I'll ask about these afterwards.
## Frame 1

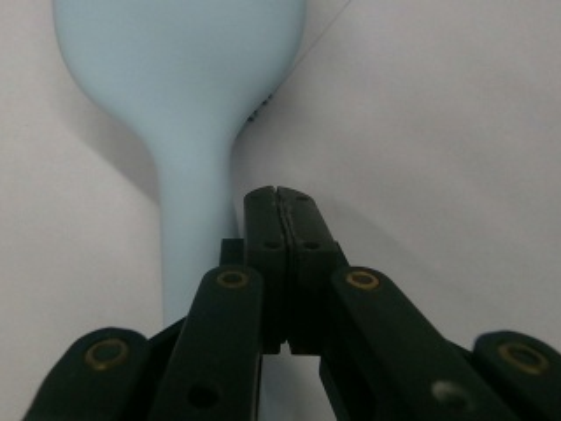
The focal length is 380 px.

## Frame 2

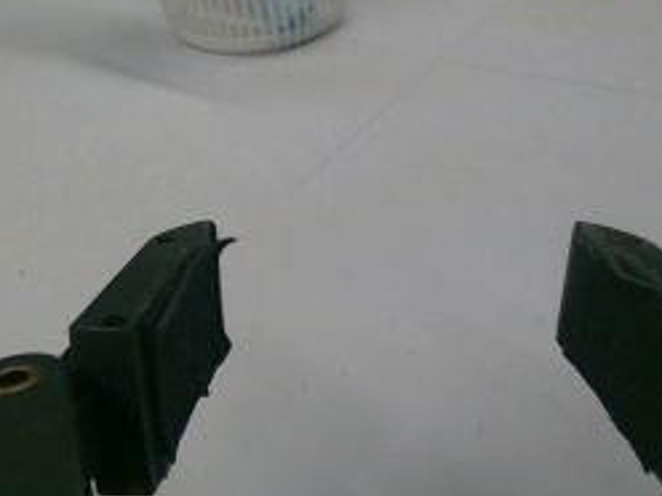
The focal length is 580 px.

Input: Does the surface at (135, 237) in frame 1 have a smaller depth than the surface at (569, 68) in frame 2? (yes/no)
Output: Yes.
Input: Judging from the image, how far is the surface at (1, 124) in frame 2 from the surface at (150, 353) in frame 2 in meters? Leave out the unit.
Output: 0.318
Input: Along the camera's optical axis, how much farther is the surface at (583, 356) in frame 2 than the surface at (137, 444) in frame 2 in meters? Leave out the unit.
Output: 0.021
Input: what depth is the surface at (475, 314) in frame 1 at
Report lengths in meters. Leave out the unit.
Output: 0.128
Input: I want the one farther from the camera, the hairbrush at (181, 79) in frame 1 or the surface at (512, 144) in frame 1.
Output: surface at (512, 144) in frame 1
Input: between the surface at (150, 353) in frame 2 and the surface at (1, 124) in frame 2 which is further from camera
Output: surface at (1, 124) in frame 2
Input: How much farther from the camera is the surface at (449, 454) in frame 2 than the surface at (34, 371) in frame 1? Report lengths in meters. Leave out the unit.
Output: 0.029
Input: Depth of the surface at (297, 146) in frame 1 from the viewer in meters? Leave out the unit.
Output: 0.132
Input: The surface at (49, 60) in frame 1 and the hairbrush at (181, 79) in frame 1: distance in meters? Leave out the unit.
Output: 0.082
